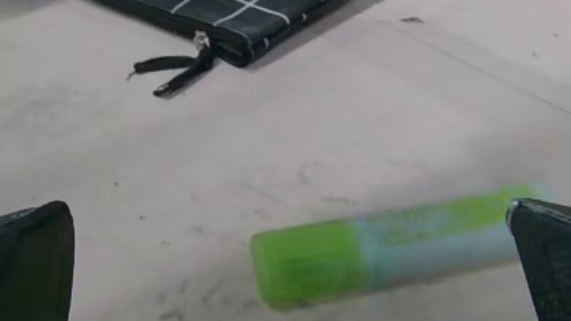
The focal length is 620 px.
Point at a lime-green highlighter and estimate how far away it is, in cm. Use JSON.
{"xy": [329, 261], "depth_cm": 20.7}
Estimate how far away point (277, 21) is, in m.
0.347
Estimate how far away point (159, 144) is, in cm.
29.2
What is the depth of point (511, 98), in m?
0.296
